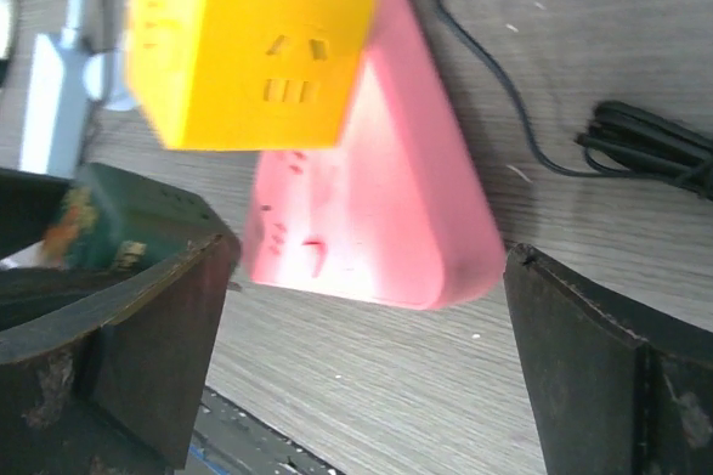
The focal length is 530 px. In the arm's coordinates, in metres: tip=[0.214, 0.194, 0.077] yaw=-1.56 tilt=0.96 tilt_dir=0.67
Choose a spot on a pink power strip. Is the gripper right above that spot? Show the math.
Pink power strip: at (372, 224)
Where the gripper would land: (407, 240)
Offset right in the image ≈ -0.016 m
Offset up in the image ≈ 0.002 m
Image right, in the arm's axes = (cos(yaw), sin(yaw)) = (cos(-1.56), sin(-1.56)) = (0.011, -1.000)
Image up, in the arm's axes = (-sin(yaw), cos(yaw)) = (1.000, 0.011)
Move = offset right × image right + offset up × image up = -0.016 × (0.011, -1.000) + 0.002 × (1.000, 0.011) = (0.002, 0.016) m
Target = tip + move = (0.214, 0.194) + (0.002, 0.016) = (0.216, 0.210) m
Distance to move = √(0.002² + 0.016²) = 0.016 m
Lined up (within 0.02 m)? 0.016 < 0.02, so yes
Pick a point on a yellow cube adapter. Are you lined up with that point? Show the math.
Yellow cube adapter: at (250, 20)
Where the gripper would land: (407, 240)
Offset right in the image ≈ -0.028 m
Offset up in the image ≈ 0.065 m
Image right, in the arm's axes = (cos(yaw), sin(yaw)) = (cos(-1.56), sin(-1.56)) = (0.011, -1.000)
Image up, in the arm's axes = (-sin(yaw), cos(yaw)) = (1.000, 0.011)
Move = offset right × image right + offset up × image up = -0.028 × (0.011, -1.000) + 0.065 × (1.000, 0.011) = (0.065, 0.029) m
Target = tip + move = (0.214, 0.194) + (0.065, 0.029) = (0.279, 0.223) m
Distance to move = √(0.065² + 0.029²) = 0.071 m
Lined up (within 0.02 m)? 0.071 ≥ 0.02, so no
